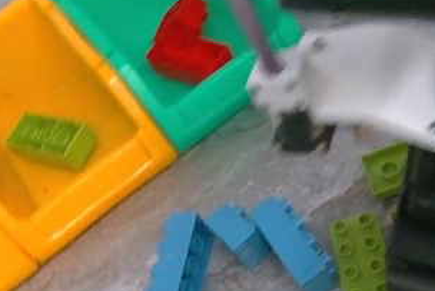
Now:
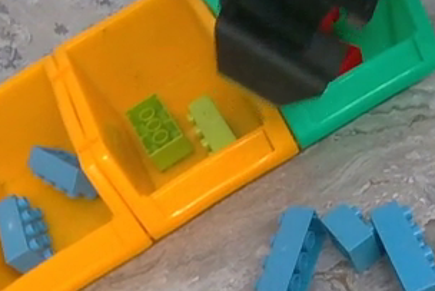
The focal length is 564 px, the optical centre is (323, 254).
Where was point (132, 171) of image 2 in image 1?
[7, 195]
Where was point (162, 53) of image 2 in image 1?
[29, 69]
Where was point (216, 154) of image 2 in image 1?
[93, 168]
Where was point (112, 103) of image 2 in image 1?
out of view
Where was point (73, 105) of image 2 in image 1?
out of view
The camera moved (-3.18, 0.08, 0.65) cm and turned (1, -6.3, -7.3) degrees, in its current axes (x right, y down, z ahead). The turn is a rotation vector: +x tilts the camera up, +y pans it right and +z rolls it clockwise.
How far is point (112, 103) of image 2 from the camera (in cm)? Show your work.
Same point in image 1: out of view, so can't triangulate
Estimated depth ≈ 48.4 cm
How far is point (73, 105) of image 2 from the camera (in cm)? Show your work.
Same point in image 1: out of view, so can't triangulate
Estimated depth ≈ 40.0 cm
